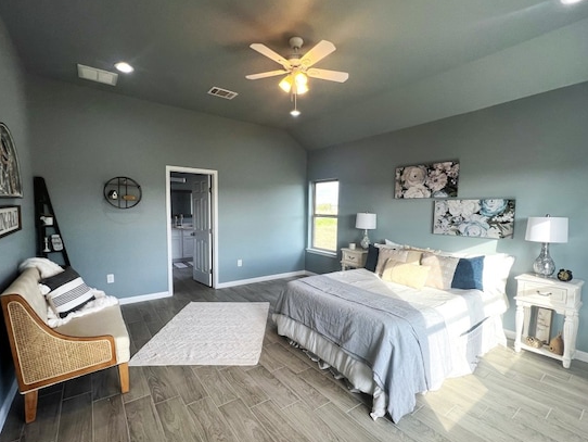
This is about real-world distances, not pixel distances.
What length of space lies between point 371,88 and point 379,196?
1.64 m

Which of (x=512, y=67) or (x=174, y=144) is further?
(x=174, y=144)

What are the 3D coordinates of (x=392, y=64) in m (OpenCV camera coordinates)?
(1.02, -1.61, 2.90)

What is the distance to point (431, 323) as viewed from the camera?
214 cm

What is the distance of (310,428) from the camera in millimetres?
1800

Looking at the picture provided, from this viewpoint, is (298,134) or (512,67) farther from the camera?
(298,134)

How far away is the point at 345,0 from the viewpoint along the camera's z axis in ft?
6.72

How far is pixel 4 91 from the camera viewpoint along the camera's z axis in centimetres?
242

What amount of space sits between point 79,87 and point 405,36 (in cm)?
394

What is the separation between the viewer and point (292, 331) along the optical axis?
2.86m

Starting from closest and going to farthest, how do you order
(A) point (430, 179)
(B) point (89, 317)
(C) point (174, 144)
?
(B) point (89, 317)
(A) point (430, 179)
(C) point (174, 144)

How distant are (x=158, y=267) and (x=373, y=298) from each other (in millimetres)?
3382

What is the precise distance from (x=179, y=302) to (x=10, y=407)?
7.19ft

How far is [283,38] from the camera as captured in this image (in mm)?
2514

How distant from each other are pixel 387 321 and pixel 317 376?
0.86 metres

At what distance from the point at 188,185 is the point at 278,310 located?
5.56 metres

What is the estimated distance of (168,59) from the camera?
9.76ft

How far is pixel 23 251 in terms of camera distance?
282cm

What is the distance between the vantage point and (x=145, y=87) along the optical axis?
12.2 feet

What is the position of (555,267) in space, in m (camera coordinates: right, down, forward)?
(2.64, 0.47, 2.68)

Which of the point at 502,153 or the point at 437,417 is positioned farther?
the point at 502,153

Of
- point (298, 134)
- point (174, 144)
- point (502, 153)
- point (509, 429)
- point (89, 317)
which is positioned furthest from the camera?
point (298, 134)

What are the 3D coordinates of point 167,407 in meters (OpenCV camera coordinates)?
(-0.91, 1.36, 2.02)
